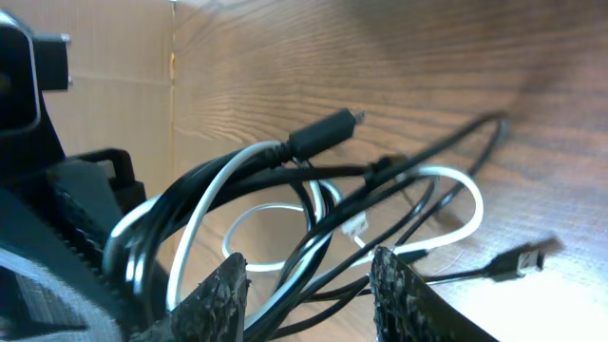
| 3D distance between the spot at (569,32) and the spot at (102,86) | 0.87 meters |
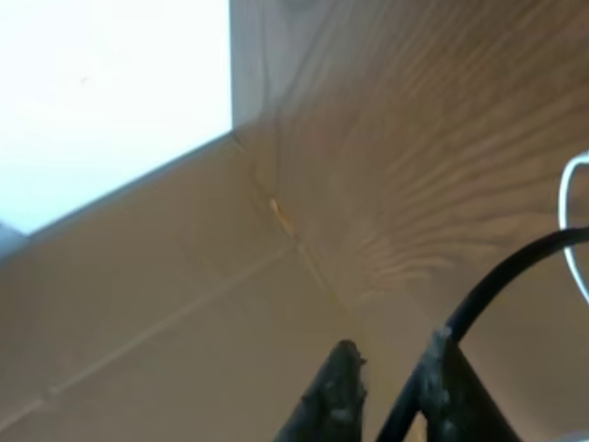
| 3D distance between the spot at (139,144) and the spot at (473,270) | 0.56 meters |
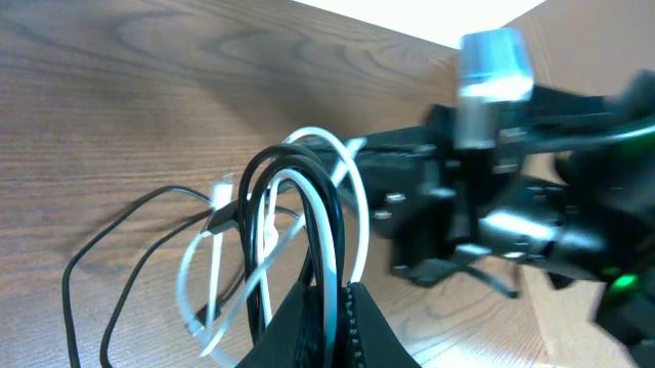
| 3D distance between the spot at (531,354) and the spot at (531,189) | 0.76 meters |
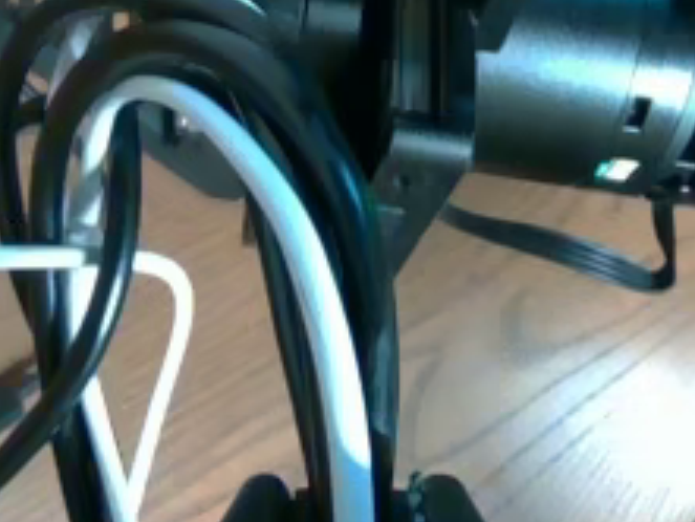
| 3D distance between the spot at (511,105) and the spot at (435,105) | 0.03 meters |
